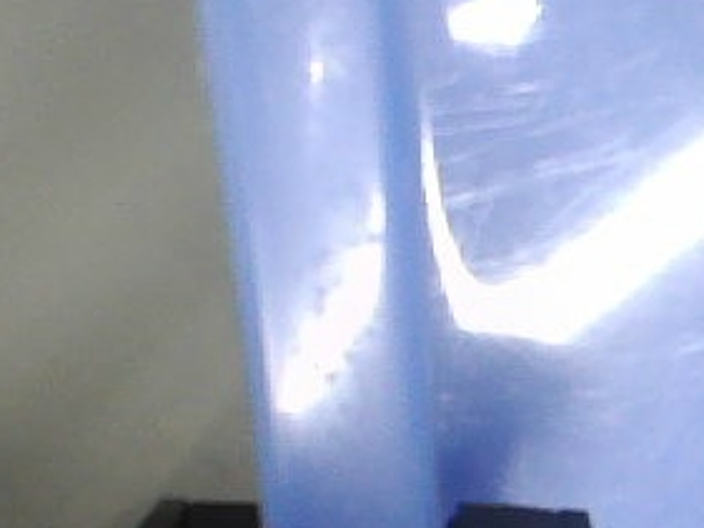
sensor-to-spot at pixel (x=695, y=166) distance = 5.3 inches.
the spot at pixel (x=311, y=494) depth from viewpoint = 3.6 inches.
distance between the spot at pixel (x=324, y=83) and the spot at pixel (x=271, y=291) = 0.6 inches.
the spot at pixel (x=324, y=83) camera distance = 3.5 inches.
the spot at pixel (x=271, y=291) depth = 3.6 inches.
